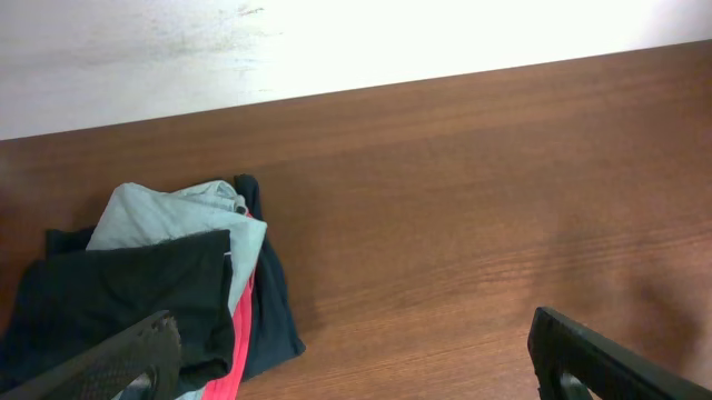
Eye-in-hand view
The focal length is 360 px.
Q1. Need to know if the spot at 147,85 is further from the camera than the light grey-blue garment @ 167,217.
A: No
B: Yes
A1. B

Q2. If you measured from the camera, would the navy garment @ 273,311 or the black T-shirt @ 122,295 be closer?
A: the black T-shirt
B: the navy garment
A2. A

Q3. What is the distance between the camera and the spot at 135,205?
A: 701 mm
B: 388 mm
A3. B

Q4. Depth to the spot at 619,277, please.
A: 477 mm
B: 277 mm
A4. A

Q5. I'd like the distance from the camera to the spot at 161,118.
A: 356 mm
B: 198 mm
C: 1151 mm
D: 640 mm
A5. D

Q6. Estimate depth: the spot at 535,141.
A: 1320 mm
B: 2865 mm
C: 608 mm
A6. C

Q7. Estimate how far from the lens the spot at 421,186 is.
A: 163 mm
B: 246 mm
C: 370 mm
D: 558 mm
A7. D

